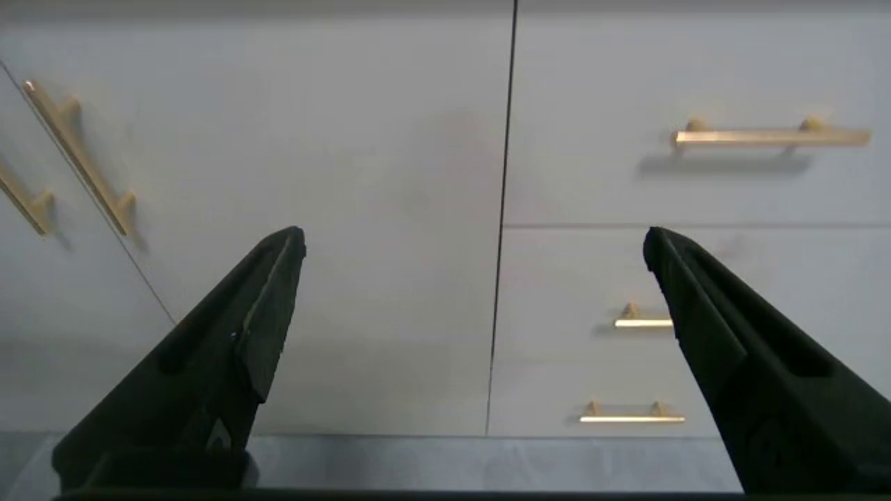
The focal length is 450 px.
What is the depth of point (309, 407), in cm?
71.3
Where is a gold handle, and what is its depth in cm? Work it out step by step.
Location: (815, 134)
Edges: (674, 133), (869, 131)
Size in the image = sqrt((869 - 674)**2 + (133 - 131)**2) = 195 px
Physical size ~ 15.5 cm
Depth = focal length * physical size / size in the image = 450 * 15.5 / 195 = 35.8 cm
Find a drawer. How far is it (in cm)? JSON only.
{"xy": [627, 68], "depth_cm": 34.0}
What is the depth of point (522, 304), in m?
0.516
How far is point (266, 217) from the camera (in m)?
0.442
